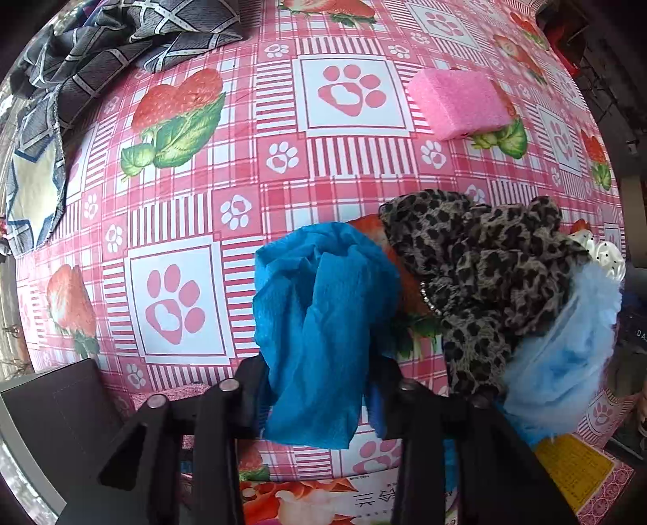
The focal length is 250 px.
The surface at (397, 175) from the surface at (179, 381), distance? Answer in inches. Reply in plain English.
Answer: Straight-line distance, the surface at (397, 175) to the surface at (179, 381): 6.0 inches.
Which one is closer up, the surface at (179, 381) or the surface at (456, 425)? Use a full sentence.
Answer: Comparing how far the surface at (179, 381) and the surface at (456, 425) are from the camera, the nearer is the surface at (456, 425).
Tell me the distance from the camera to the surface at (122, 270). Answer in inches. Use a full sentence.
Answer: The scene depth at the surface at (122, 270) is 4.1 inches.
Let me know the depth of the surface at (243, 85). Answer in inches. Use a full sentence.
Answer: The scene depth at the surface at (243, 85) is 4.1 inches.
how far between the surface at (180, 392) and the surface at (122, 270)
Answer in inches. Use a full sentence.
Answer: The actual distance between the surface at (180, 392) and the surface at (122, 270) is close to 2.8 inches.
Out of the surface at (397, 175) and the surface at (301, 275), which one is the farther away? Use a full sentence.
Answer: Of the surface at (397, 175) and the surface at (301, 275), the one farther from the camera is the surface at (397, 175).
